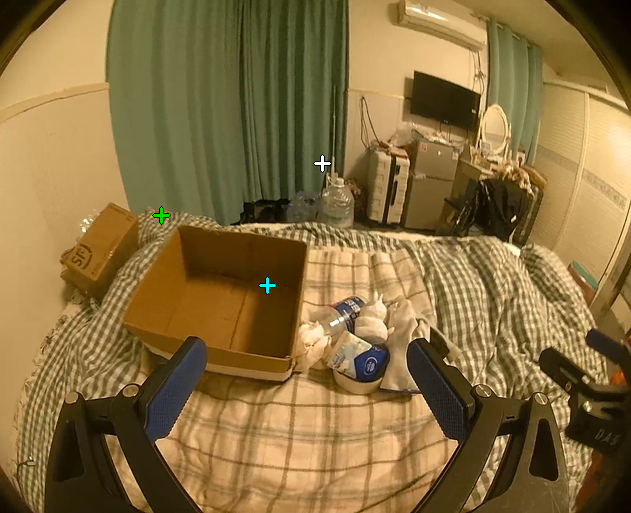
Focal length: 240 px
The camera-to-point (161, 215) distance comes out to 630 millimeters.
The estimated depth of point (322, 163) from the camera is 2162 millimeters.
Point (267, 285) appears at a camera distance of 429 millimeters.
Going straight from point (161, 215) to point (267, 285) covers 465 millimeters.
